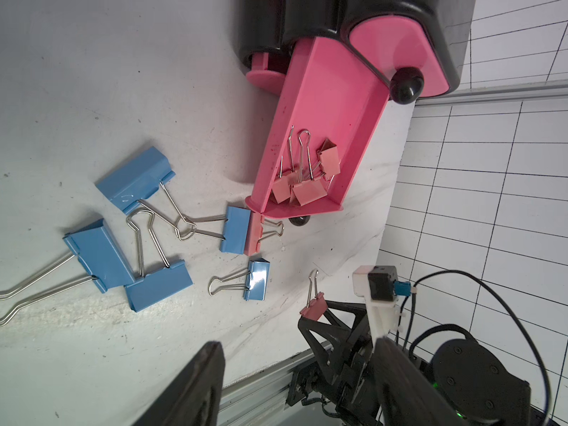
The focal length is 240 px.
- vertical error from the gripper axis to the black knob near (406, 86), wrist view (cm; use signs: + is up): 8.7
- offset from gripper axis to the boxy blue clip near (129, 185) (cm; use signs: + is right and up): -12.5, 2.2
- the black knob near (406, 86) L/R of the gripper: right
